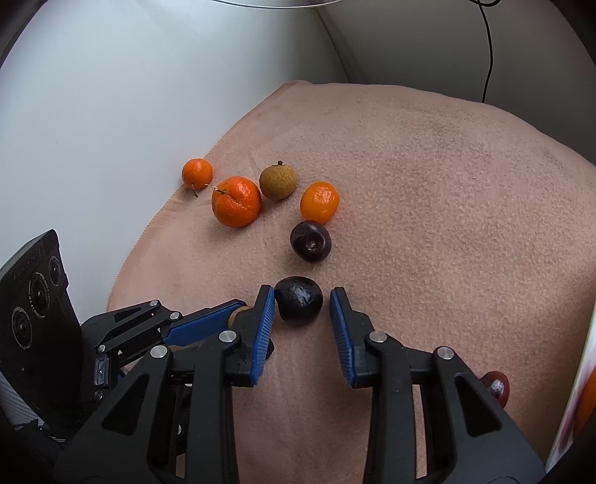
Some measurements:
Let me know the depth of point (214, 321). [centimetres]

approximately 13.0 cm

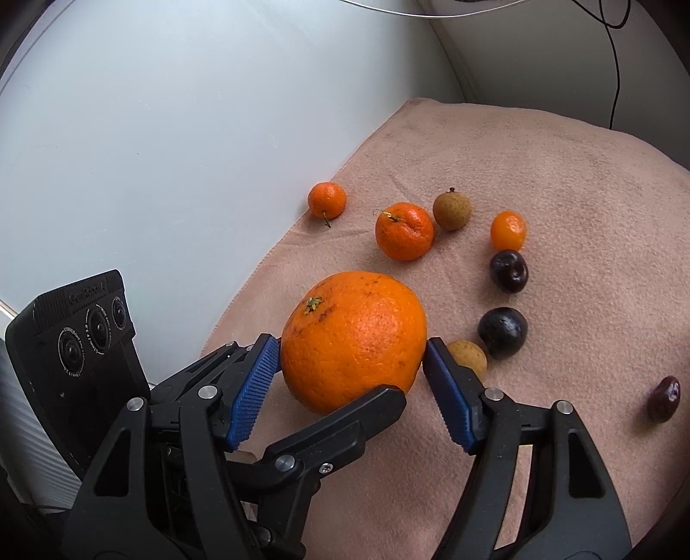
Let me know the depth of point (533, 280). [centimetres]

approximately 13.0 cm

